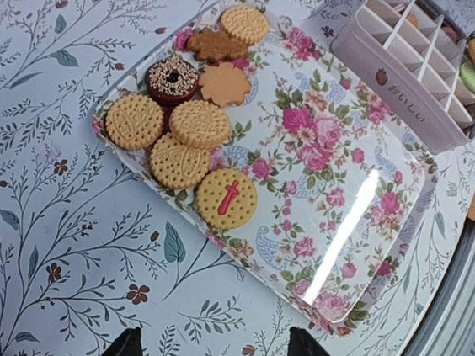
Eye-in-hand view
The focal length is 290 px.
Say the floral tray located at x=332, y=162 is blown rightward. Does it drift toward the edge or the middle of the image? Answer in JSON.

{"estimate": "the edge"}

If the image is split into two equal columns numbered 0 and 1 from the left, which holds the floral tray located at x=332, y=162, column 0 or column 1? Answer in JSON.

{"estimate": "column 1"}

